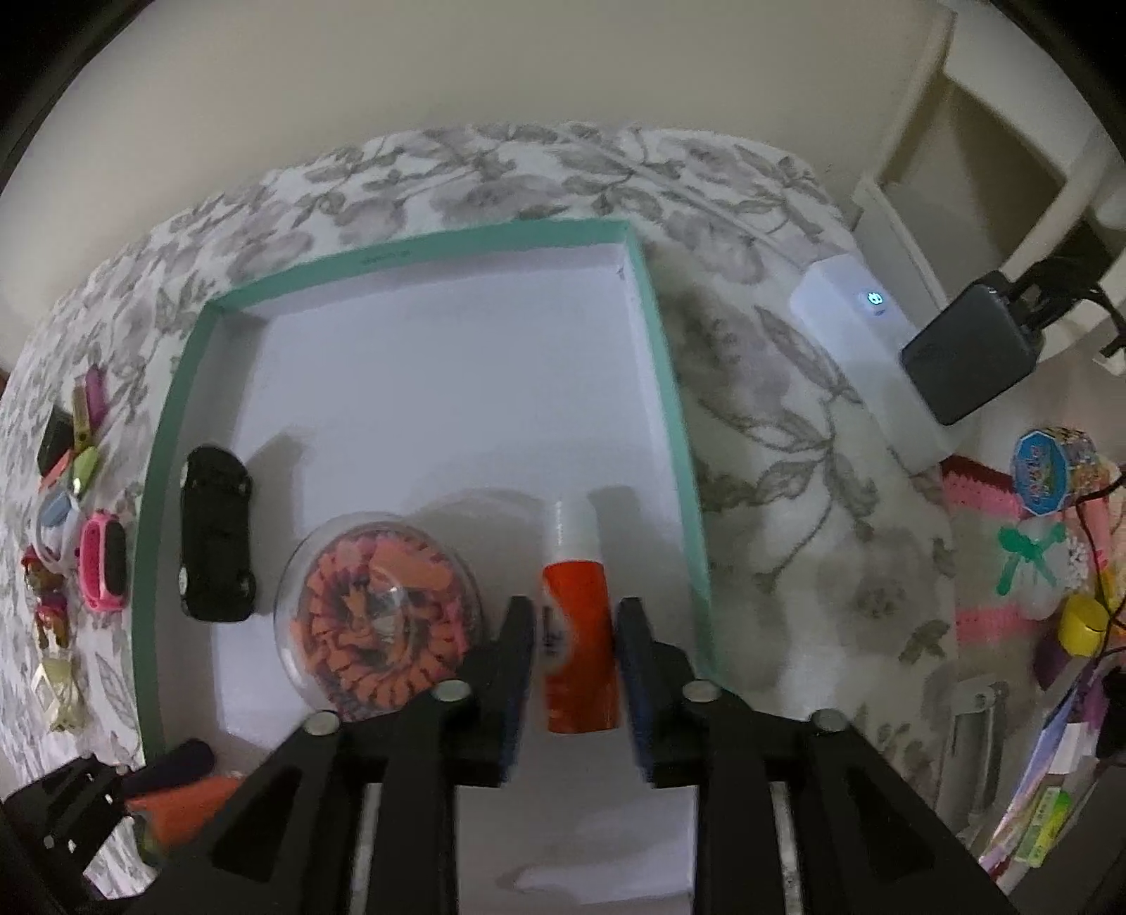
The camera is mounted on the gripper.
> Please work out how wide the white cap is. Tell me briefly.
Probably around 1.7 centimeters.
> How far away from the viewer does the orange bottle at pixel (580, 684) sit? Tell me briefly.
I'd say 11.0 centimeters.
